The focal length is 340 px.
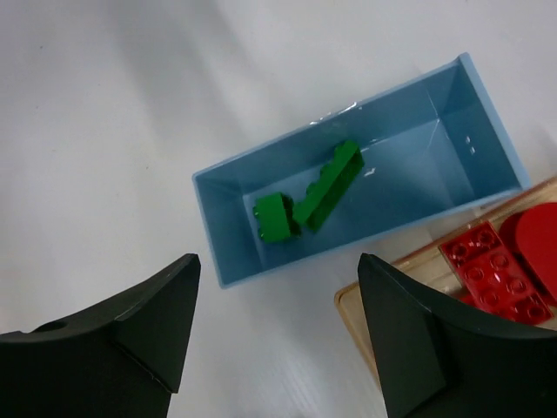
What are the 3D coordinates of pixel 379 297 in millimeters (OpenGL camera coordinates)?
(33, -29, -119)

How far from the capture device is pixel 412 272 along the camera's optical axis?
0.766 feet

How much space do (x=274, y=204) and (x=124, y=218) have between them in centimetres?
16.3

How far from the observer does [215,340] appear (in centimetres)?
27.1

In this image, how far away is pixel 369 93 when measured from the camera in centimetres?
25.8

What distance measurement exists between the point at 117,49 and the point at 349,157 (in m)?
0.275

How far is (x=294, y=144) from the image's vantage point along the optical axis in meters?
0.210

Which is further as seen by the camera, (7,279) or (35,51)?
(35,51)

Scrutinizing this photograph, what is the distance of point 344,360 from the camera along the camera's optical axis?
0.241 meters

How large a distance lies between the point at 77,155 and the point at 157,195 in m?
0.109

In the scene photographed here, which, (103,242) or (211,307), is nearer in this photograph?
(211,307)

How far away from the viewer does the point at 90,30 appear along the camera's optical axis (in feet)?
1.178

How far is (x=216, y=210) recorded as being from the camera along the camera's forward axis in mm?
222

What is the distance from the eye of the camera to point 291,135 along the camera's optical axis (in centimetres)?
19.7

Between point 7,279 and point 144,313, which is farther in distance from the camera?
point 7,279

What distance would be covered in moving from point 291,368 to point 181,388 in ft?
0.315

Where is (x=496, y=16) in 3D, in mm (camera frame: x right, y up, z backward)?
(148, 138, -237)

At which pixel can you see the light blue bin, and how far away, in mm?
(409, 170), 239 mm
